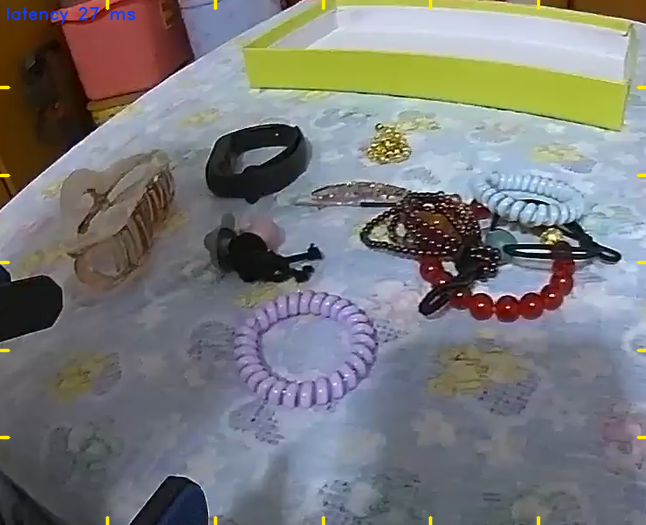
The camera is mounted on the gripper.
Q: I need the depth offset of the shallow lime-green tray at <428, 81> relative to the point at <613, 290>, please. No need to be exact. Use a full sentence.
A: Relative to the point at <613, 290>, the shallow lime-green tray at <428, 81> is further back by 141 millimeters.
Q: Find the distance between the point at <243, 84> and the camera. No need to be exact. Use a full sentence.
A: The estimated depth of the point at <243, 84> from the camera is 422 millimeters.
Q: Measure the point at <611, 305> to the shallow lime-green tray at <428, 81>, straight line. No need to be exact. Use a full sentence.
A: In the real scene, the point at <611, 305> and the shallow lime-green tray at <428, 81> are separated by 204 millimeters, point to point.
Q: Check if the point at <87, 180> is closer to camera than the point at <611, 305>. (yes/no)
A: no
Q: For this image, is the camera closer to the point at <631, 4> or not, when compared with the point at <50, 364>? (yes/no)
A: no
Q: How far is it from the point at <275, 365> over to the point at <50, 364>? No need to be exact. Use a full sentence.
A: The actual distance between the point at <275, 365> and the point at <50, 364> is close to 109 millimeters.
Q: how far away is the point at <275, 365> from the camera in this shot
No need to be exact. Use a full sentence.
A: The point at <275, 365> appears at a camera distance of 197 millimeters.
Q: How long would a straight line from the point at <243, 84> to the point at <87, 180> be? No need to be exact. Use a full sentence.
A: In the real scene, the point at <243, 84> and the point at <87, 180> are separated by 197 millimeters, point to point.
